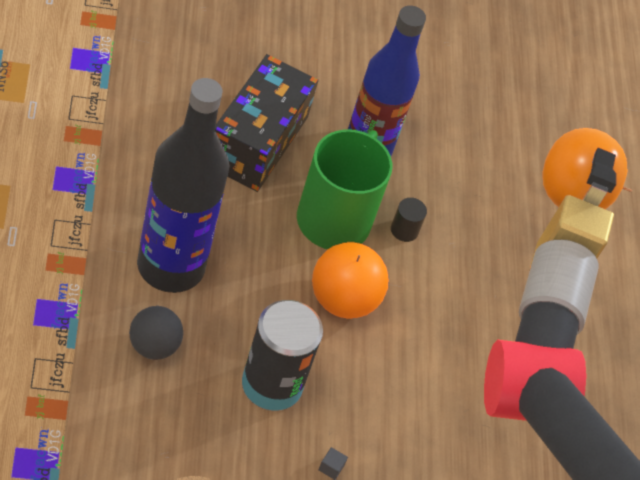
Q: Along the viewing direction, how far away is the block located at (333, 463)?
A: 1.72m, roughly.
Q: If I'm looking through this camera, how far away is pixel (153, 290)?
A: I'd estimate 1.82m.
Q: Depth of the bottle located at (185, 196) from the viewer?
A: Approximately 1.68m.
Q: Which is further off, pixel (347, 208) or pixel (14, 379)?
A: That's pixel (14, 379).
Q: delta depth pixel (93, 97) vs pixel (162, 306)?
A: About 1.31m.
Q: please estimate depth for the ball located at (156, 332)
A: I'd estimate 1.73m.
